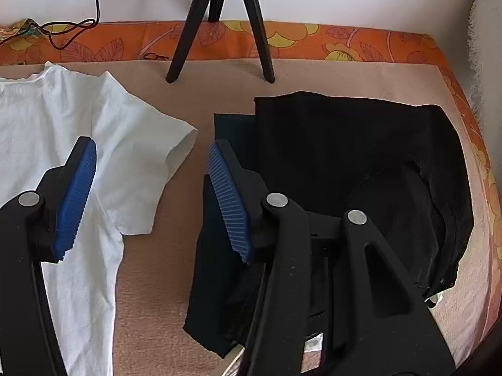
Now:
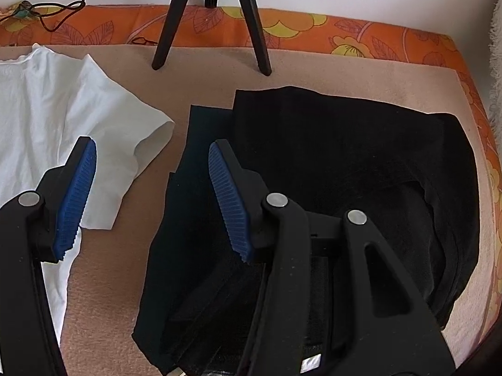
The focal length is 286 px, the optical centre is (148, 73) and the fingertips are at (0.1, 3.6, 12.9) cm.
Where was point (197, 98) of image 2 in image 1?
[216, 107]
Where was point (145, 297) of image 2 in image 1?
[194, 291]
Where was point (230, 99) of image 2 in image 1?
[249, 106]
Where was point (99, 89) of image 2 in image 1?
[123, 104]
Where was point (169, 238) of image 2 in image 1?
[214, 232]
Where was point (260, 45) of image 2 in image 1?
[266, 56]
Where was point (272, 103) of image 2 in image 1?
[289, 107]
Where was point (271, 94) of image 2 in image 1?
[286, 99]
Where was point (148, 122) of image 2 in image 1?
[174, 132]
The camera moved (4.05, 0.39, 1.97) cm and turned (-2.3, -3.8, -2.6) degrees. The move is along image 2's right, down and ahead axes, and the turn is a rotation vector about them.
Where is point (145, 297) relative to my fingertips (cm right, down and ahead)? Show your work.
Match in image 1: (194, 291)
Lens distortion: too large to triangulate
Depth ≈ 14.0 cm
Right of the camera ≈ -0.2 cm
Down from the camera ≈ 14.3 cm
Offset = (right, down, depth) − fingertips = (-0.2, 14.3, 14.0) − (0.1, 3.6, 12.9) = (-0.3, 10.7, 1.1) cm
Between the fingers? no
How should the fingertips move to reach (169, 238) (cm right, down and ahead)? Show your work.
Match in image 1: (214, 232)
Lens distortion: too large to triangulate
Depth ≈ 16.2 cm
Right of the camera ≈ 1.3 cm
Down from the camera ≈ 10.7 cm
Offset = (right, down, depth) − fingertips = (1.3, 10.7, 16.2) − (0.1, 3.6, 12.9) = (1.2, 7.1, 3.3) cm
Between the fingers? no
